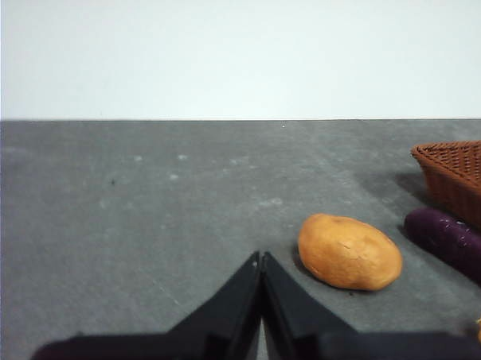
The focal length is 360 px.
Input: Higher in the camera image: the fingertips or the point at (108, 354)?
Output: the fingertips
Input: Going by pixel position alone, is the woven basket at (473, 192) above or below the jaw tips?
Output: above
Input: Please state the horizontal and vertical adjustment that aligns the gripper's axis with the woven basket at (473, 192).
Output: right by 24.5 centimeters, then down by 7.6 centimeters
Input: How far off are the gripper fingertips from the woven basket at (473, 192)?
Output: about 37.7 centimeters
